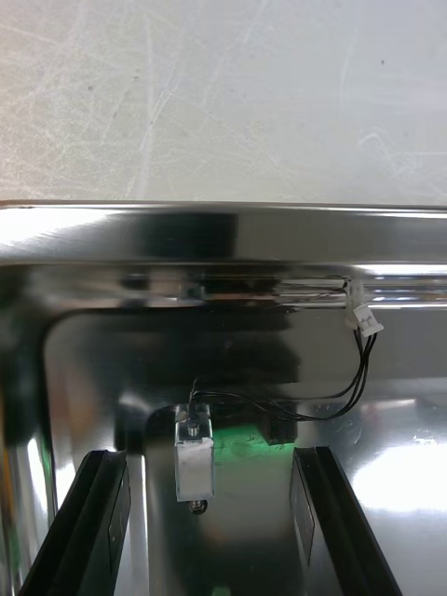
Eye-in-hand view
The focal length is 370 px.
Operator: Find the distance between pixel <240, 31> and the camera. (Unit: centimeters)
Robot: 9.3
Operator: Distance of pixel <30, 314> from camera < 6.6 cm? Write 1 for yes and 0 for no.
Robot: 0
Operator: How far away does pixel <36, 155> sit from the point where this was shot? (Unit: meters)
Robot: 0.097
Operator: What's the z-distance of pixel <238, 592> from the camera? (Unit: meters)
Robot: 0.126
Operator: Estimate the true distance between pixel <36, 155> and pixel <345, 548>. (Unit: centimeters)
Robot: 11.5
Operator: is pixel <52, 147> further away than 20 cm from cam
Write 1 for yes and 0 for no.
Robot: 0
